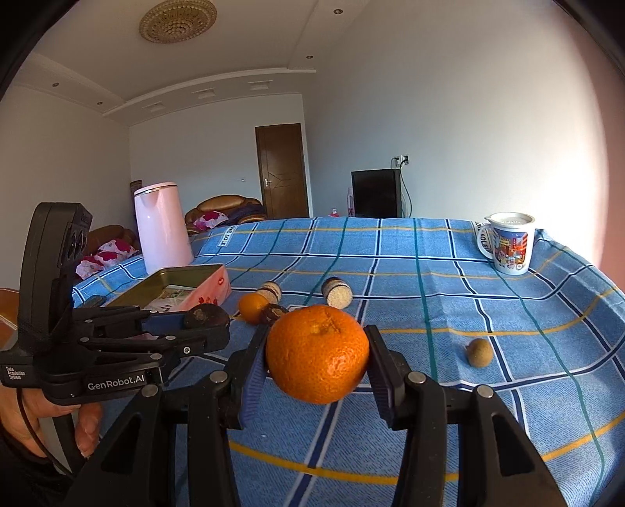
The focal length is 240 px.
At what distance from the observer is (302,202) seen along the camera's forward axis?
15.109ft

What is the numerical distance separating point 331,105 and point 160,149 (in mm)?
3199

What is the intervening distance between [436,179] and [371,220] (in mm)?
1184

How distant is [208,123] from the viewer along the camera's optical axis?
3.543 m

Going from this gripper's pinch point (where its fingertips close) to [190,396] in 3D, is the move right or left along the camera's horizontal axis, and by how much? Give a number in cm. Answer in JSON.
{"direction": "left", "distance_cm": 4.0}

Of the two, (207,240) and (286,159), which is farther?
(286,159)

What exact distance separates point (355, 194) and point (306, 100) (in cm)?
285.7

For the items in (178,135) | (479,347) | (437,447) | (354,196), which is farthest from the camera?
(178,135)

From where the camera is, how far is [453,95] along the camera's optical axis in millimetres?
955

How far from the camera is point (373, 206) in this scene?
193.9cm

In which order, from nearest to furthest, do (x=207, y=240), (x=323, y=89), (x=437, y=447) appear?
(x=437, y=447) < (x=207, y=240) < (x=323, y=89)

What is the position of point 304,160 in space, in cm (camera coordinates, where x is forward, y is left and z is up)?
(434.6, 21.9, 211.2)

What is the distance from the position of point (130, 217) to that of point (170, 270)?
4.441 m

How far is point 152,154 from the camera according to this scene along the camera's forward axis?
3.386 metres

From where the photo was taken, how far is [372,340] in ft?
0.328

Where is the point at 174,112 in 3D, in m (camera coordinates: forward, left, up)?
(3.247, 2.671, 2.960)

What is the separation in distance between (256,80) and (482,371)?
438.6 centimetres

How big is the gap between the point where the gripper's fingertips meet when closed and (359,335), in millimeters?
37

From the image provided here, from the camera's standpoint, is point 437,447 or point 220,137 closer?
point 437,447

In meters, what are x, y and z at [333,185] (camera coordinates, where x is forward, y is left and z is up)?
(3.299, -0.258, 1.191)

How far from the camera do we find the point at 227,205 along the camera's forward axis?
368.9 cm

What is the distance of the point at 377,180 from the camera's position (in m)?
1.773

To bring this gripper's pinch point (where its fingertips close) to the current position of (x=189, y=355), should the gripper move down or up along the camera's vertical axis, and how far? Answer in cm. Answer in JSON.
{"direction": "down", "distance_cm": 2.0}

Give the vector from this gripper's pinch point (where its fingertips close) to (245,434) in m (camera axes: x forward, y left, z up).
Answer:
(0.010, 0.052, -0.084)

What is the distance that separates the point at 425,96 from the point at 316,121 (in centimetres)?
265.4

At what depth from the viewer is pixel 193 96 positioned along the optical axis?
9.743 ft

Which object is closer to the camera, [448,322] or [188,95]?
[448,322]
